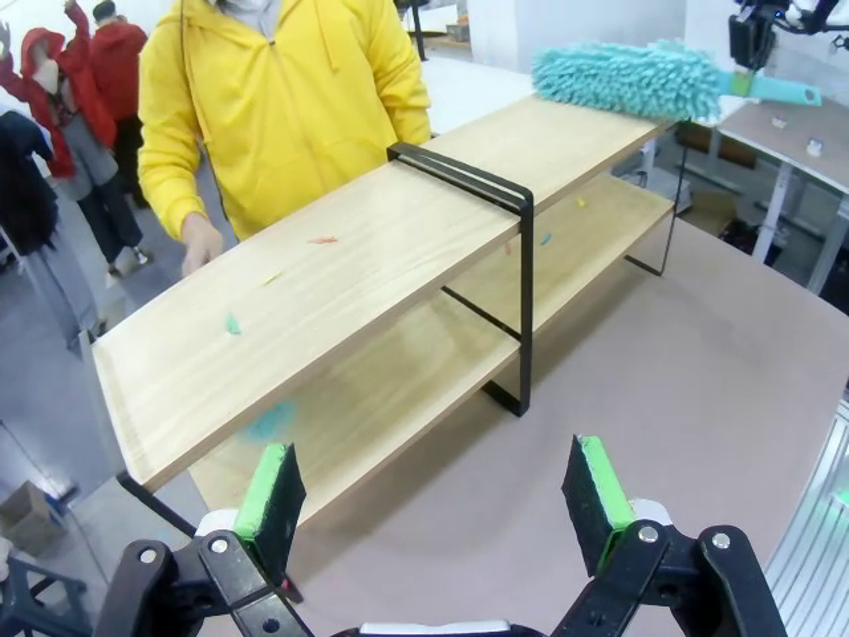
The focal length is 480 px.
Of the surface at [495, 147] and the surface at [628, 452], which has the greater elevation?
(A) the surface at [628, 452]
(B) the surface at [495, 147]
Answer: (B) the surface at [495, 147]
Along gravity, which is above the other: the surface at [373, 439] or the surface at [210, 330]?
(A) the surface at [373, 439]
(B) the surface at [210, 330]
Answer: (B) the surface at [210, 330]
